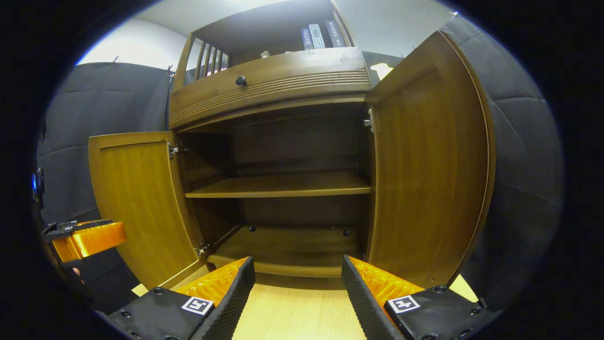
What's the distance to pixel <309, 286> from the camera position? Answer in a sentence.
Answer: It's 47.0 cm away.
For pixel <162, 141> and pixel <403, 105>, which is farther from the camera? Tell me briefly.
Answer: Pixel <162, 141>, I'd say.
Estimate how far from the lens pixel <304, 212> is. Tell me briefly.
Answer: Roughly 75.0 cm.
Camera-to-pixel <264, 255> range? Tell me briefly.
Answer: 54.6 cm from the camera.
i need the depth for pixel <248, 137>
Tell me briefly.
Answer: Maybe 73.8 cm.
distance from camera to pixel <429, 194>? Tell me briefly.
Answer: Maybe 15.2 cm.
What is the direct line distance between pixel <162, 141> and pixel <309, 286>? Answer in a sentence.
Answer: It comes to 68.8 cm.
